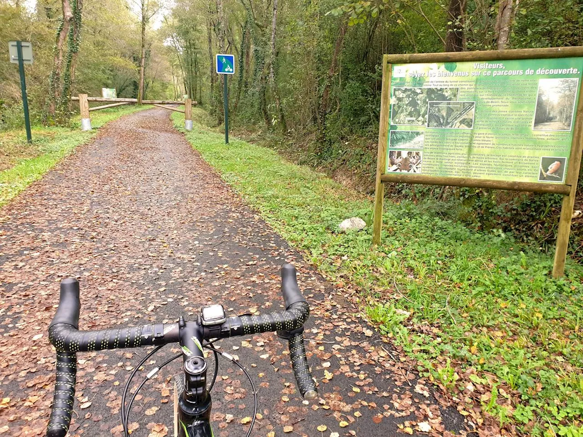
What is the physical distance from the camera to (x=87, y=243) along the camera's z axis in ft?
20.7

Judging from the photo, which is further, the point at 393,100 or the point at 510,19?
the point at 510,19

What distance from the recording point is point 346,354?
3.79 metres

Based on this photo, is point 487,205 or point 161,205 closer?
point 487,205

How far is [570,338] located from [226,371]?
11.2ft

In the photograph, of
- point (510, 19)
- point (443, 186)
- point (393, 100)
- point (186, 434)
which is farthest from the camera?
point (443, 186)

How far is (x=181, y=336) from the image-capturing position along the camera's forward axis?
150 cm

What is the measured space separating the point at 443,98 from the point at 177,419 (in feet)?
17.6

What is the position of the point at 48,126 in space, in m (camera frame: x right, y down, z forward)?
(-11.56, -4.40, 18.31)

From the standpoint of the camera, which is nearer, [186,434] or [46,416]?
[186,434]

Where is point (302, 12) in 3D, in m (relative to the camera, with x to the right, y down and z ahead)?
(0.43, -8.31, 15.52)

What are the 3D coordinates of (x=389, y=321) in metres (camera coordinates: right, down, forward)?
(1.08, 1.13, 4.22)

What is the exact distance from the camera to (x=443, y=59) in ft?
17.6

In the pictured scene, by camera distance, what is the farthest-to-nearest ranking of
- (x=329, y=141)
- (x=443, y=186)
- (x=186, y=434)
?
(x=329, y=141), (x=443, y=186), (x=186, y=434)

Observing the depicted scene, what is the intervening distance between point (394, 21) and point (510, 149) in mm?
9318

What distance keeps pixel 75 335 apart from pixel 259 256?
459 cm

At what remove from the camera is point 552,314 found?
13.8ft

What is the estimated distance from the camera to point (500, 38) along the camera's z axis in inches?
266

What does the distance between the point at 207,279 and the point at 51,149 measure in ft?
36.6

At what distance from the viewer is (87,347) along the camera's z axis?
148cm

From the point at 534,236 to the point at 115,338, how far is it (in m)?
6.65

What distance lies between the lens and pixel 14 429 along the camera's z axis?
2.84 m

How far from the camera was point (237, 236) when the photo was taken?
6.87 meters
